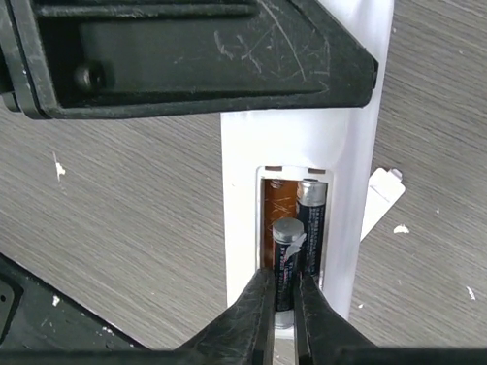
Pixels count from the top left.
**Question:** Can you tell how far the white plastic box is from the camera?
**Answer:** 12.7 cm

